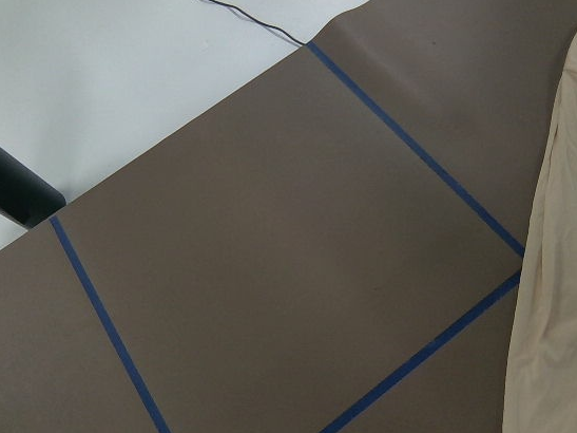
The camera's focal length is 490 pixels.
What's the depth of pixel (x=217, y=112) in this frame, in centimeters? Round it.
Pixel (x=217, y=112) sits about 64 centimeters away.
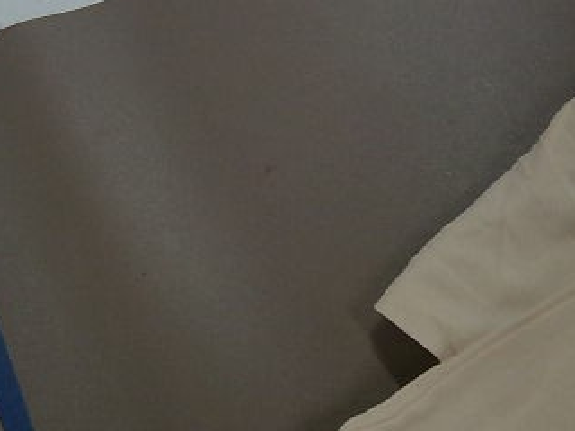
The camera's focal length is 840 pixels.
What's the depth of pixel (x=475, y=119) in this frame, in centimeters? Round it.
Pixel (x=475, y=119) sits about 32 centimeters away.
